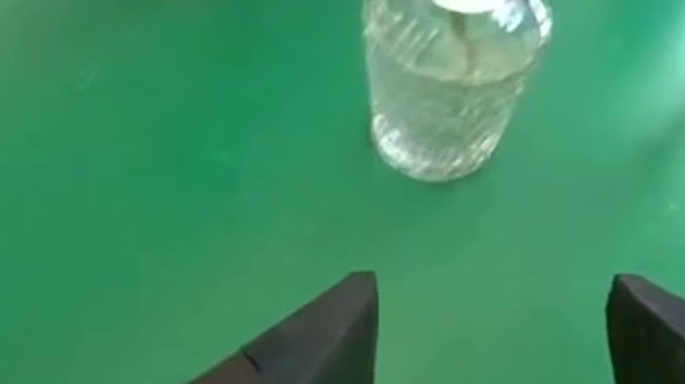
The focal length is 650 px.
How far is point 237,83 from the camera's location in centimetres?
31.9

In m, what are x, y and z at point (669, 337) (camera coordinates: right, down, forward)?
(0.041, 0.018, 0.077)

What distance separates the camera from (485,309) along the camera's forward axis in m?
0.259

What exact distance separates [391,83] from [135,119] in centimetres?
12.7

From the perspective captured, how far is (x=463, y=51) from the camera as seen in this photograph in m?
0.231

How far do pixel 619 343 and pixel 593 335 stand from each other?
181mm

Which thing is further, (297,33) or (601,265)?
(297,33)

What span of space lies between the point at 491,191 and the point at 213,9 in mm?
174

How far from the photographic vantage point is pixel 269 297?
26.3 centimetres

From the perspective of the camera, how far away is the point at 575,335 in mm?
252

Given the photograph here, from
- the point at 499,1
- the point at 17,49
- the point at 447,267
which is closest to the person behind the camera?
the point at 499,1

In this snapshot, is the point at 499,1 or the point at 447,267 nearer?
the point at 499,1

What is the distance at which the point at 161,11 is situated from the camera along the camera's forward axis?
34.5 cm

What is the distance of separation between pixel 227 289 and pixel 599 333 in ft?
0.627

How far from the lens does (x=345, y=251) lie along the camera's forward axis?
273 millimetres

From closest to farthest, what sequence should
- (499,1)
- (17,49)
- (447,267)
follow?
(499,1), (447,267), (17,49)

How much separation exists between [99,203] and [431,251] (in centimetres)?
14.1

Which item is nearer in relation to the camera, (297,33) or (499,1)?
(499,1)

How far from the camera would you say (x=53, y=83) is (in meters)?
0.319

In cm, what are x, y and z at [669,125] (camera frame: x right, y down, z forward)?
(16.5, -3.4, 31.0)

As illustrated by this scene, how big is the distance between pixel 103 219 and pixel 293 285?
8.5 cm

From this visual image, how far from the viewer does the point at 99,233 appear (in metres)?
0.278

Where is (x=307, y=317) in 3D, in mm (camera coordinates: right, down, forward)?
(-4, 17, 87)
